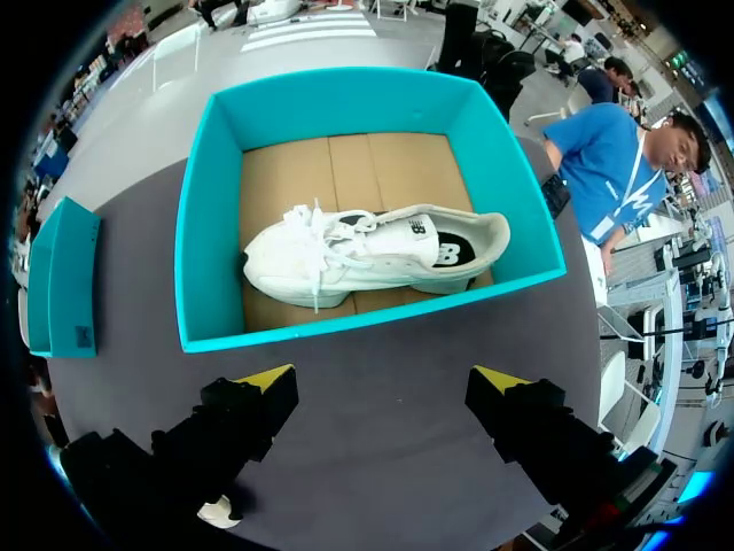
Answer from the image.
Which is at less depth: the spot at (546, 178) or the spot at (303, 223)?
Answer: the spot at (303, 223)
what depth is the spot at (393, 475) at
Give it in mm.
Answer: 269 millimetres
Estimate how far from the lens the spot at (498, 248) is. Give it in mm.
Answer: 220 millimetres
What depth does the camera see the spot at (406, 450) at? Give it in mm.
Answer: 280 millimetres
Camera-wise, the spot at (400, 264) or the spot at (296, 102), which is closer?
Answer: the spot at (400, 264)
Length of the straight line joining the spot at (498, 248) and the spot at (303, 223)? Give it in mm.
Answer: 195 millimetres
